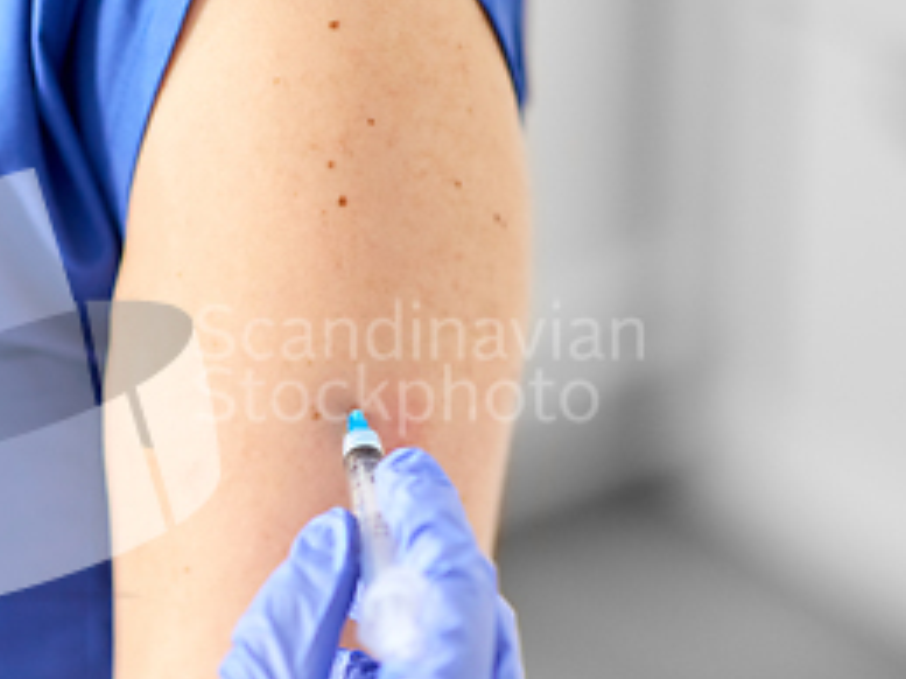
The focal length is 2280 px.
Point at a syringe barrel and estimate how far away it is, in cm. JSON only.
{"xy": [369, 512], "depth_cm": 57.2}
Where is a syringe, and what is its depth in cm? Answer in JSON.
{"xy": [379, 554], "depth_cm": 56.8}
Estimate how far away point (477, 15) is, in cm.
61.2
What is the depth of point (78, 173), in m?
0.63
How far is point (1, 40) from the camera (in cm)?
62.7
